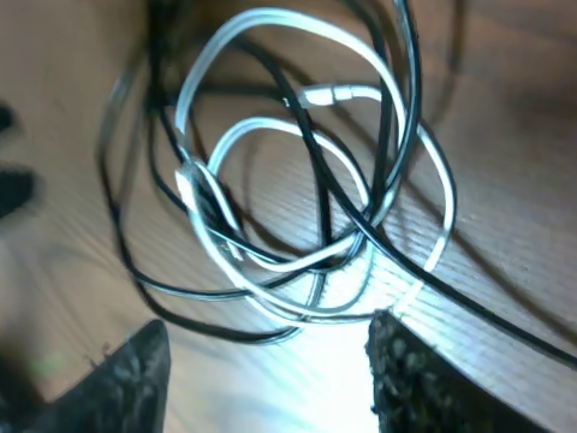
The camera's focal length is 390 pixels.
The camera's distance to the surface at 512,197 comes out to 149 millimeters.
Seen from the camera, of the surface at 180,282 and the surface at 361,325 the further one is the surface at 180,282.
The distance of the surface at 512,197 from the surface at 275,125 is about 105 millimeters.
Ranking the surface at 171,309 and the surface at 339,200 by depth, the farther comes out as the surface at 171,309.
